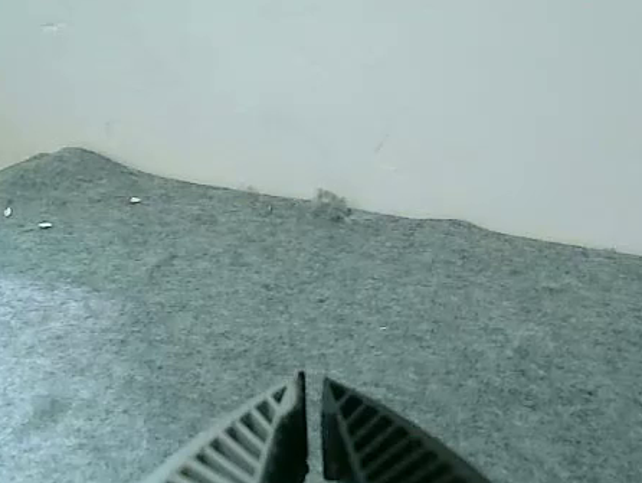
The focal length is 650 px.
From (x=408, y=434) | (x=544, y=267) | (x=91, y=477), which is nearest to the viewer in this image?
(x=408, y=434)

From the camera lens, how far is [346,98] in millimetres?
520

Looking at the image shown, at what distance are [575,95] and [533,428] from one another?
0.788 ft

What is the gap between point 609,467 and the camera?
1.103 ft

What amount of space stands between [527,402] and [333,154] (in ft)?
0.885

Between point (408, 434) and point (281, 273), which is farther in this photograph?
point (281, 273)

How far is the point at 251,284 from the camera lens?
46.6cm

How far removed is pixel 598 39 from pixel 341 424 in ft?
1.330

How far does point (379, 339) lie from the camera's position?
1.380 feet

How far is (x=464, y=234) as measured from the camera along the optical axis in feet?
1.671

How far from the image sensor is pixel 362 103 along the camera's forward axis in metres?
0.518

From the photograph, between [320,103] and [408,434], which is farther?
[320,103]

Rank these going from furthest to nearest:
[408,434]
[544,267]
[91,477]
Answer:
[544,267] > [91,477] > [408,434]

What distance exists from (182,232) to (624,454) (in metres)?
0.343

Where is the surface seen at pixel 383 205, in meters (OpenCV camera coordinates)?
(0.055, -0.031, 0.568)

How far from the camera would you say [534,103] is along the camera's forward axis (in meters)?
0.474

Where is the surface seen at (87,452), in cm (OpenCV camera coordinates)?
(-12.4, 11.2, 35.1)

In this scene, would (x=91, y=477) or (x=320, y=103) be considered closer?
(x=91, y=477)

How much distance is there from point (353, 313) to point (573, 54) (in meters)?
0.232

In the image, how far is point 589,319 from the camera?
429 millimetres

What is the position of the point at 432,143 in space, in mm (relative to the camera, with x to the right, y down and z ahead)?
(89, -78, 518)

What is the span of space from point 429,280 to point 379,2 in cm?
19.9

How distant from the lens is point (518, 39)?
0.452 metres
